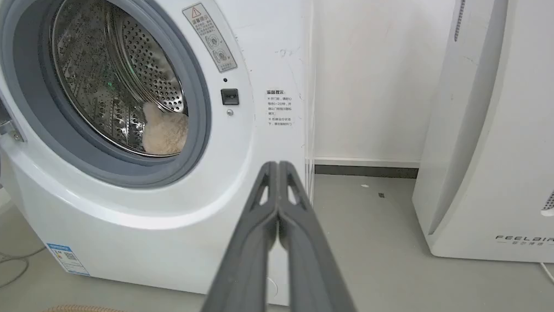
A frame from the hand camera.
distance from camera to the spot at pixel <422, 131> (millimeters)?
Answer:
847 mm
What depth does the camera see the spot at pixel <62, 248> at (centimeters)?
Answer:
60.1 cm
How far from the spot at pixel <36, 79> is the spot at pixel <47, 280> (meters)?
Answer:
0.556 m
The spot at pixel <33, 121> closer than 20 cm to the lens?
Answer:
No
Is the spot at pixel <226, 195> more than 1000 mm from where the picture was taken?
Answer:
No
